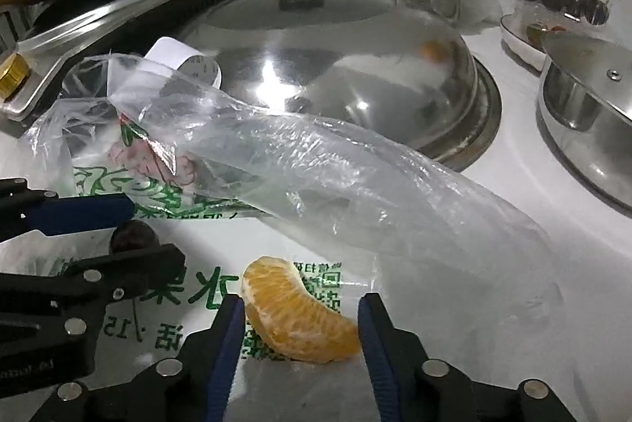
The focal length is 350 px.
[request] Not the length, the width: how wide is the tangerine segment at (288, 319) in cm? Digits only.
[reply] 2.5
[request] what is distance of the tangerine segment at (288, 319) to the camera
Report lengths in cm. Digits only.
[reply] 12.1
[request] Range to the steel lid at (348, 53) in cm? Digits only.
[reply] 19.5
